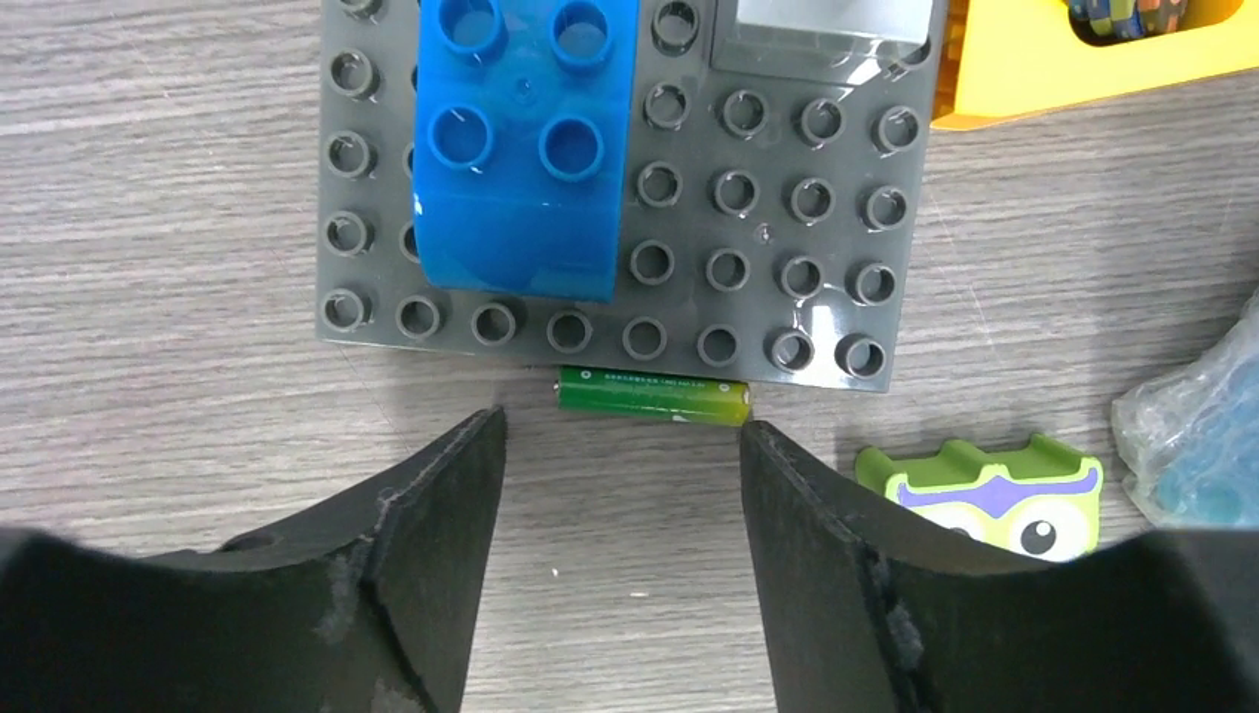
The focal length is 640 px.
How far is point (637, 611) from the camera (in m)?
0.161
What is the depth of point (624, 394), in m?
0.143
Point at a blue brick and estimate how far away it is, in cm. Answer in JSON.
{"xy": [526, 60], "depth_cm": 9.5}
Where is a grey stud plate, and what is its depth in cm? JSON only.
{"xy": [836, 244], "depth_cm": 13.7}
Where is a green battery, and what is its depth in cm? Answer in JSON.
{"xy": [662, 397], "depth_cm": 14.3}
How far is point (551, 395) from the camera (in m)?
0.152
